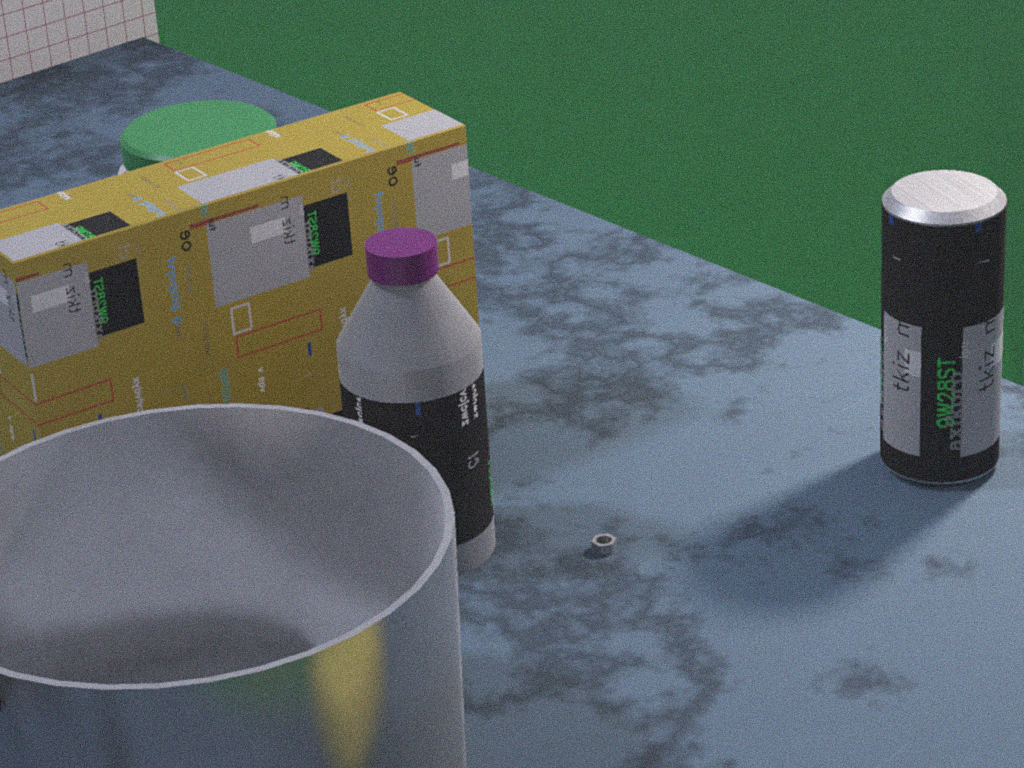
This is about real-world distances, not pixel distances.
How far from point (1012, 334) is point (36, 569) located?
191.3 cm

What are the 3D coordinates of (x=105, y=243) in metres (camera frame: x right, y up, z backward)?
(-0.168, 0.058, -1.110)

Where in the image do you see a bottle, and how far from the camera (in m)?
[422, 377], 1.102 m

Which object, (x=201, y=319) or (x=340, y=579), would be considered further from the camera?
(x=201, y=319)

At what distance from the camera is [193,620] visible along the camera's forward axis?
1.09 metres

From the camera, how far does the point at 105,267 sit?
1114mm

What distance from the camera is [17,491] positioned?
1033mm

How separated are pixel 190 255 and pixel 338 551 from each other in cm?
15.6

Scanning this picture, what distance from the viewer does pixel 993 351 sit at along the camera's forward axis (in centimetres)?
116.8

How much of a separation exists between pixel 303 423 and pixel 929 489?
306mm

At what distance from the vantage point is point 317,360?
3.918ft

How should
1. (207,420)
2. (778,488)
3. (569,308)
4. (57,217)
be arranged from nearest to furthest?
(207,420), (57,217), (778,488), (569,308)

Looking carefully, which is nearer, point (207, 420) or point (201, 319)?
point (207, 420)

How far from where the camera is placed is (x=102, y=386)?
3.722 ft

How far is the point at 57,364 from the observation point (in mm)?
1118

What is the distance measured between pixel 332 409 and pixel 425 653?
28.8 cm

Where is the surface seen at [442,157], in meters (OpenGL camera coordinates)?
(-0.031, 0.101, -1.194)

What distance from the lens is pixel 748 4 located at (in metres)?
3.78
